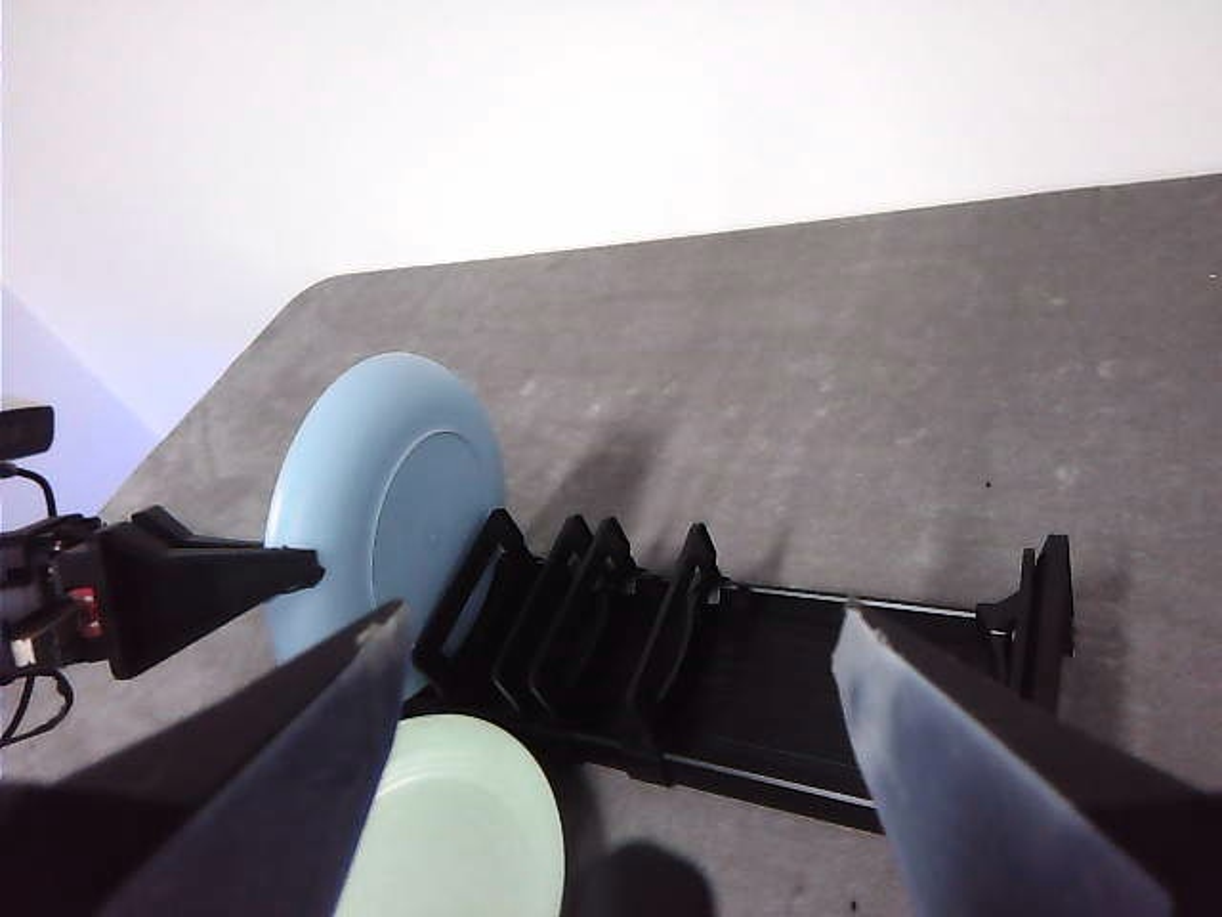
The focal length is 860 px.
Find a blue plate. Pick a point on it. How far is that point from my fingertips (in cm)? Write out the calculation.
Where the fingertips would meet: at (625, 621), depth ≈ 13.4 cm
Blue plate: at (392, 476), depth ≈ 40.8 cm
Forward = object depth − fingertip depth = 40.8 − 13.4 = 27.4 cm
Right of the fingertips ≈ -11.1 cm
Down from the fingertips ≈ -1.6 cm
Distance = √(forward² + right² + down²) = √(27.4² + (-11.1)² + (-1.6)²) = 29.6 cm
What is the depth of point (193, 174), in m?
0.986
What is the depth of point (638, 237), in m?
0.829
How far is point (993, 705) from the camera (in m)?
0.097
